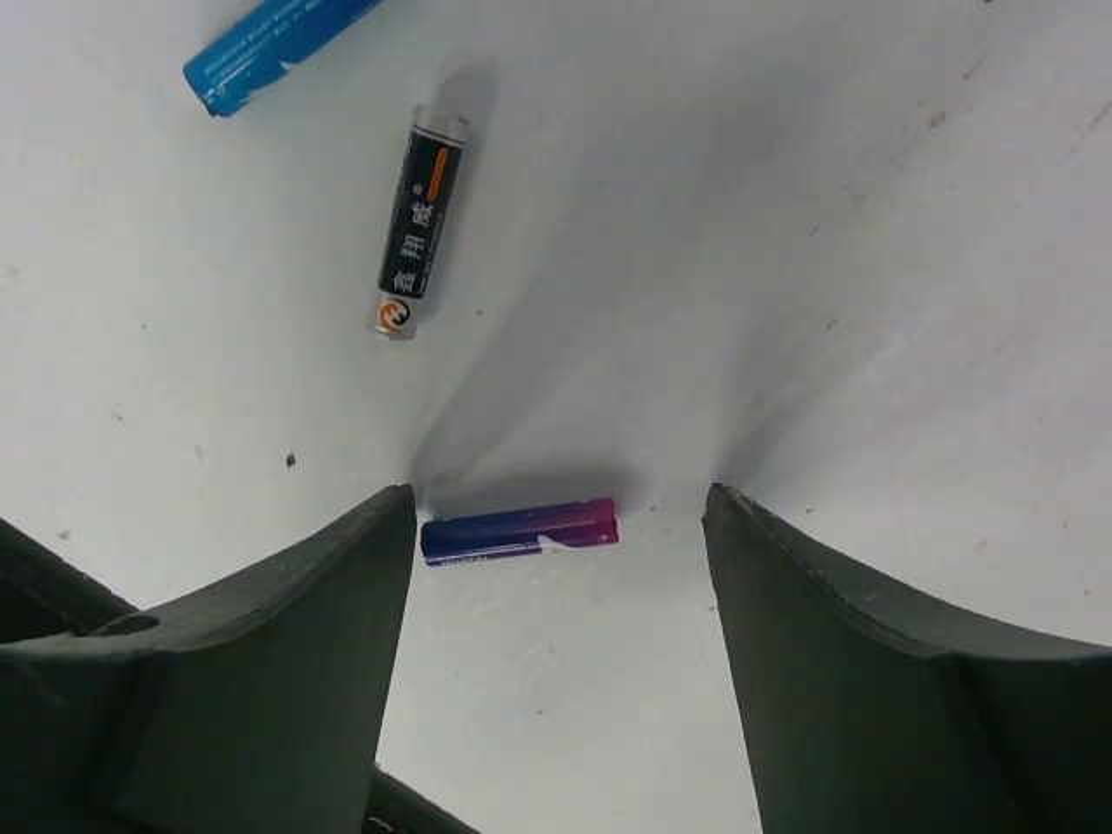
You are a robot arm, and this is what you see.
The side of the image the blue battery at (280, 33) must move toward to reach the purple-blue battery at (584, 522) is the right.
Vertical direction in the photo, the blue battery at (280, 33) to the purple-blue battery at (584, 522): down.
